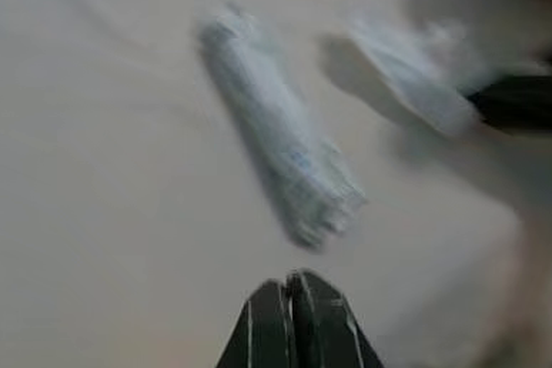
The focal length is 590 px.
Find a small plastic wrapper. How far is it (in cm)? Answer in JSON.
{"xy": [317, 191], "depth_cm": 24.7}
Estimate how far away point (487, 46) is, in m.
0.322
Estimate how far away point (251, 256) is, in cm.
24.7
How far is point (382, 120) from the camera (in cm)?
28.9
